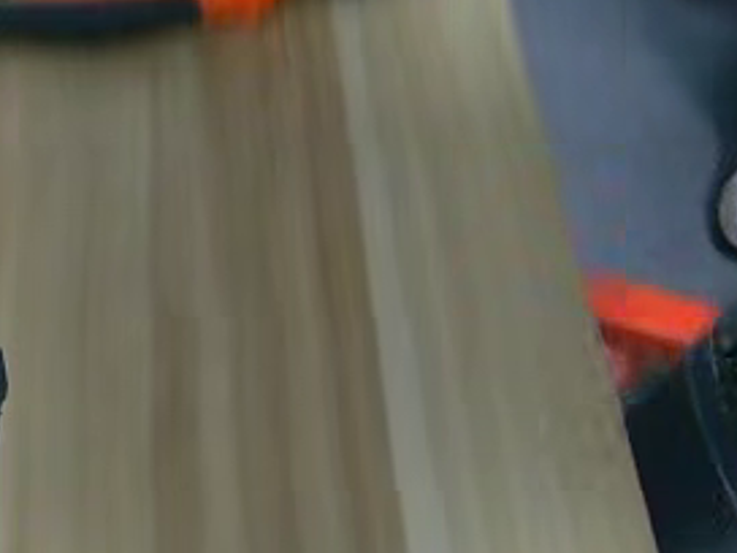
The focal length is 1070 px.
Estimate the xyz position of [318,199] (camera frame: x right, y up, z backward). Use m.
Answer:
(-0.014, 0.020, -0.283)

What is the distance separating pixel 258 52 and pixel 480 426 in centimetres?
13.3

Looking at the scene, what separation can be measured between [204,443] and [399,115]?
0.354 feet

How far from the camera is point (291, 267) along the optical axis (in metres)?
0.272

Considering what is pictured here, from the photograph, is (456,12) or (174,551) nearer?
(174,551)

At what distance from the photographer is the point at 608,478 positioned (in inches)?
9.42

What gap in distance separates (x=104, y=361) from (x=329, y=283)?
5.9 cm

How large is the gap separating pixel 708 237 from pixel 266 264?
834 millimetres

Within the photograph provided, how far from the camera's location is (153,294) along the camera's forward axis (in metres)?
0.269

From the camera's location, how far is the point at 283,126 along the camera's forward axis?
0.297 m

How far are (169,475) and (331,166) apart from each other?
95 mm

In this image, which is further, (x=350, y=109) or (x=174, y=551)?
(x=350, y=109)

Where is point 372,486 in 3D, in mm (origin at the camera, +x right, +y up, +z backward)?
(1, -47, -240)

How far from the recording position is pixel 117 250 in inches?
10.90

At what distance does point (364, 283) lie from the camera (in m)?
0.268

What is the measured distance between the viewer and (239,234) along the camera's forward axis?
278mm

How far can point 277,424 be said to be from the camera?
24.9 cm

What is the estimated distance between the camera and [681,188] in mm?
1059

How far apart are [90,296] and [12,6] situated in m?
0.107

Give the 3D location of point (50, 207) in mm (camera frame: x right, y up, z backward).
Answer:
(-86, 19, -285)
